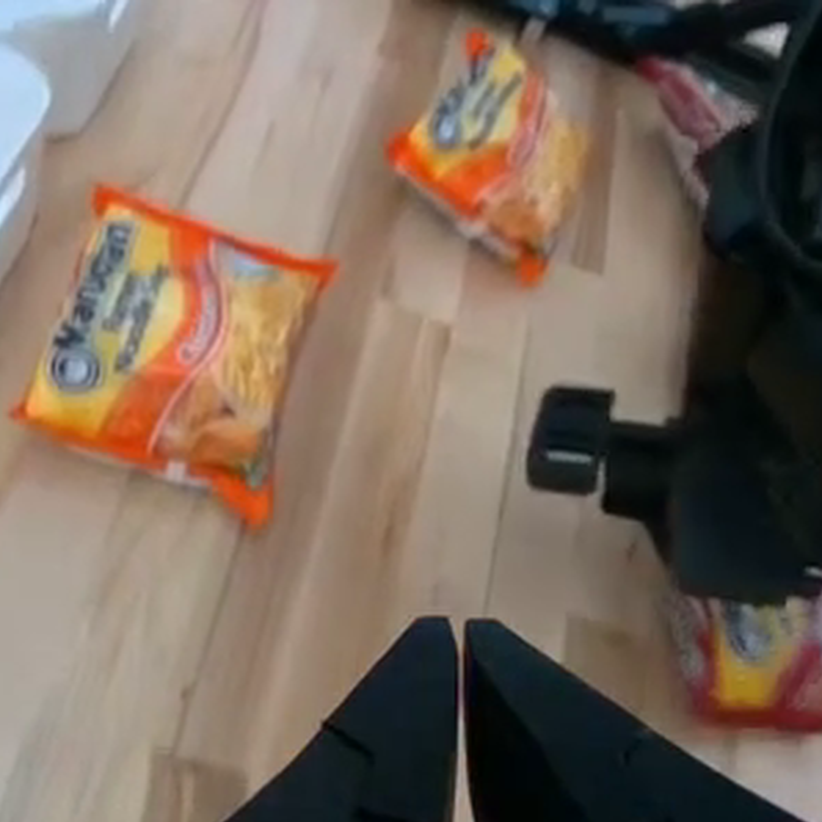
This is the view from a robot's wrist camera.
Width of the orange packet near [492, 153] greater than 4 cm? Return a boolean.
true
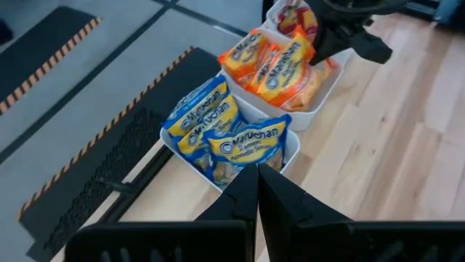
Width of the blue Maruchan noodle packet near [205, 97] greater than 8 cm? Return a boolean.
false
